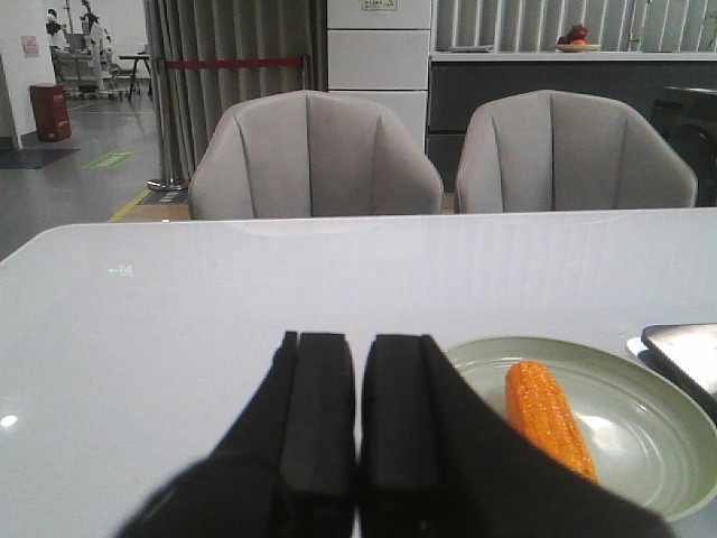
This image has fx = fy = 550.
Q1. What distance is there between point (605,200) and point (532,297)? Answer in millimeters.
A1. 677

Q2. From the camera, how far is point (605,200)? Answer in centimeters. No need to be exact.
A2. 118

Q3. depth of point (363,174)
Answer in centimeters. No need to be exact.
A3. 113

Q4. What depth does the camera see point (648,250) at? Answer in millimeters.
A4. 739

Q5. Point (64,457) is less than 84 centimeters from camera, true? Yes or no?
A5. Yes

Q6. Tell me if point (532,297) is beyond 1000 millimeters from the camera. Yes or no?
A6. No

